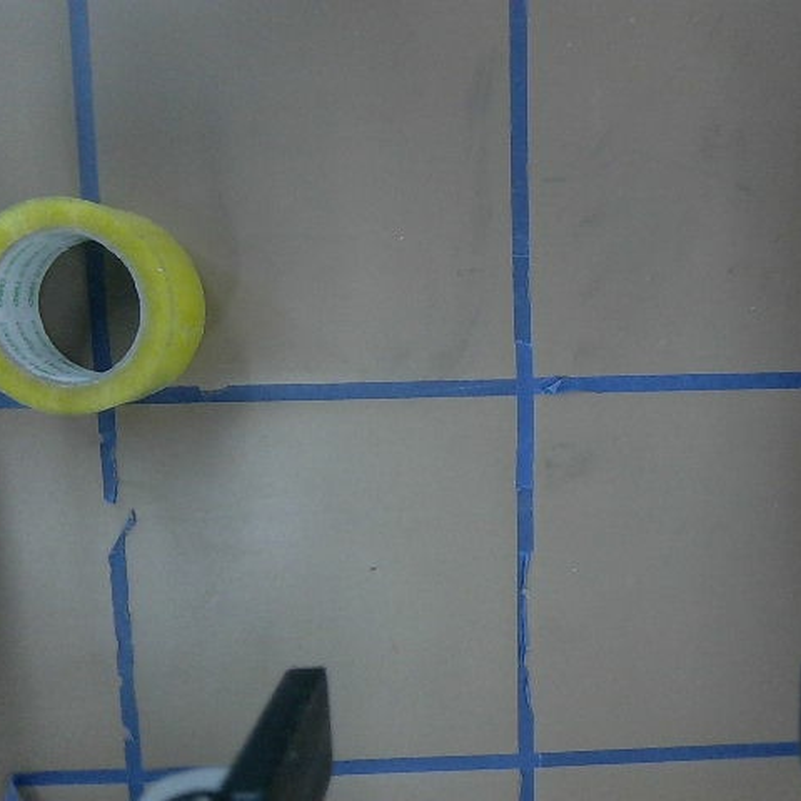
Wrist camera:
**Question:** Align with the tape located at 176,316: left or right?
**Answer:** Left.

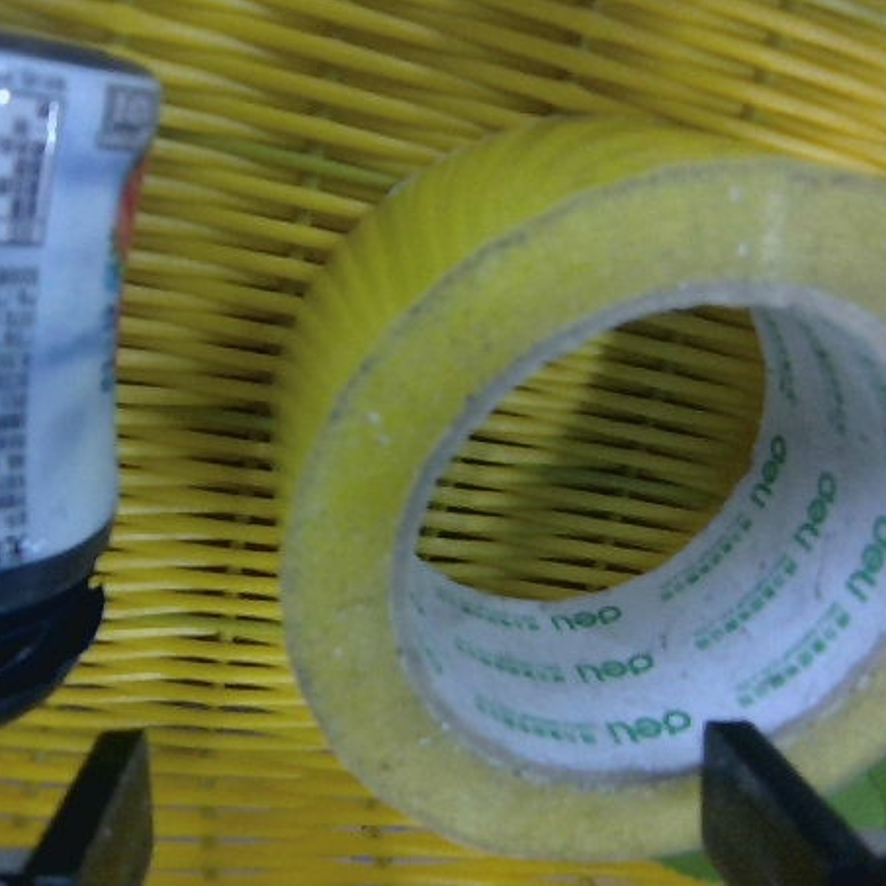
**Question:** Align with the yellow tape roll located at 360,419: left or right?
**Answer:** Left.

